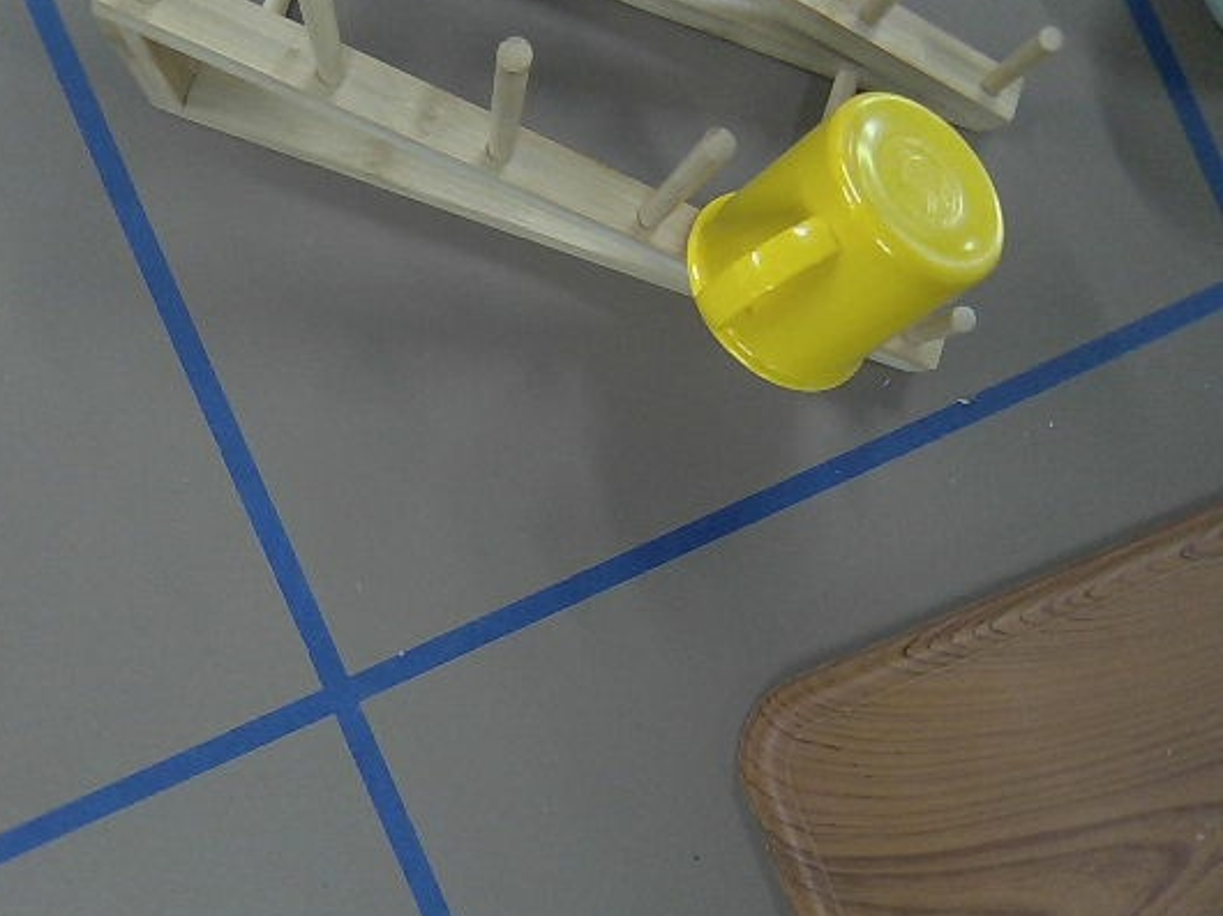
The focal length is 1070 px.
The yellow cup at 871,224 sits 29.9 centimetres from the camera.
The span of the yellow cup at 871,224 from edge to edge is 6.4 centimetres.
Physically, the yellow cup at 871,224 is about 9.3 centimetres in length.
